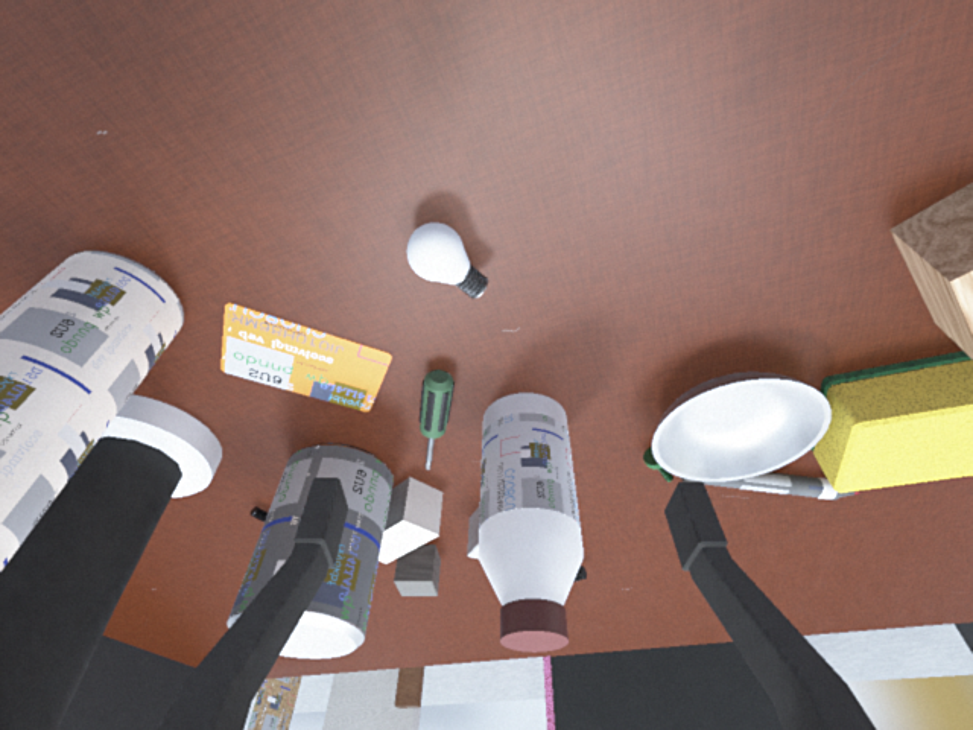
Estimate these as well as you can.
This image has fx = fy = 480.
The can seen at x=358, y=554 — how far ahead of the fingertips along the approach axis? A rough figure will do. 58 millimetres
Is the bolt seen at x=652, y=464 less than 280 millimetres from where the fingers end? yep
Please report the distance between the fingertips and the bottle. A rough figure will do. 97 millimetres
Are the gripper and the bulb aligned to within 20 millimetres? nope
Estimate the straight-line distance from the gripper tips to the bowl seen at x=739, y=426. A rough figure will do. 216 millimetres
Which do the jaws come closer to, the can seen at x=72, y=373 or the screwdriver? the screwdriver
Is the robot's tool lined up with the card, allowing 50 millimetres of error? nope
